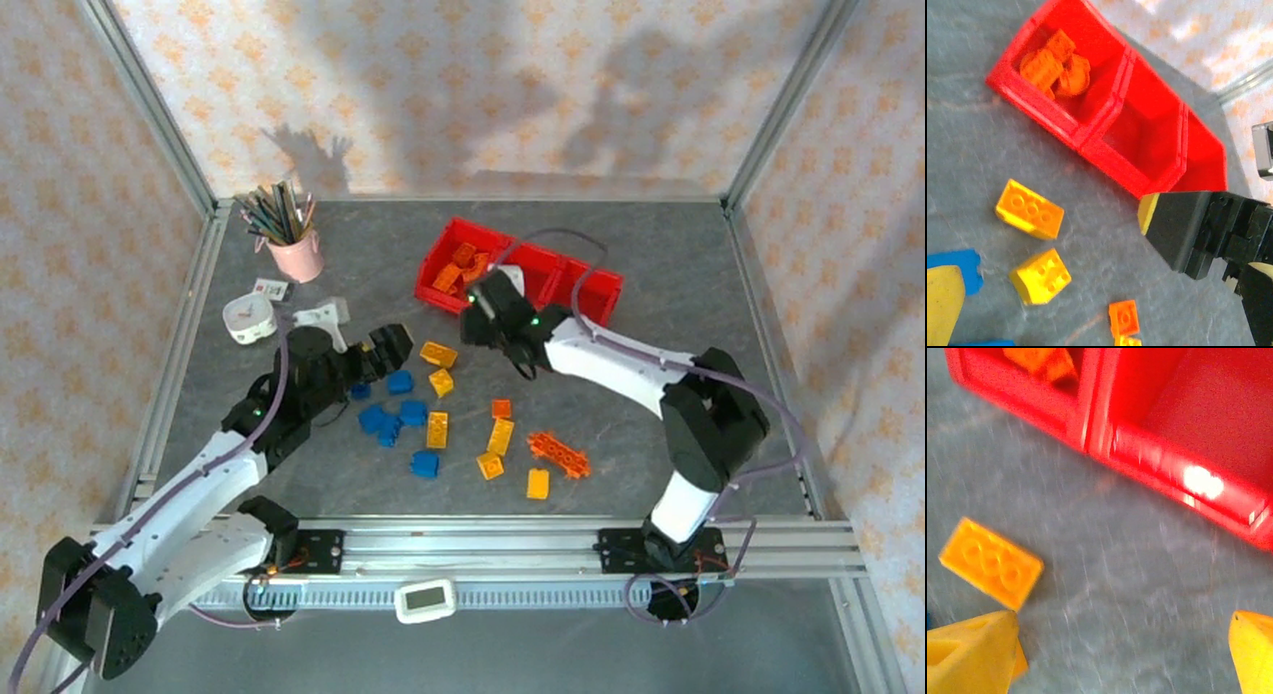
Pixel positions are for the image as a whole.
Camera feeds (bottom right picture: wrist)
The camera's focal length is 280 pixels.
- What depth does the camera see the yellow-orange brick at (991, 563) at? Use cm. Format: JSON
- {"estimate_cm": 18.0}
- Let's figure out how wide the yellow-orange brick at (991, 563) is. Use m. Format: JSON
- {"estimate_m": 0.035}
